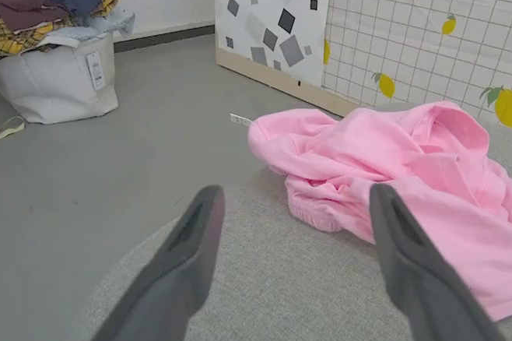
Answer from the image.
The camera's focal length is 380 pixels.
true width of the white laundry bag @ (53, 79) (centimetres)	22.7
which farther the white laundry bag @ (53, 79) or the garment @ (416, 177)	white laundry bag
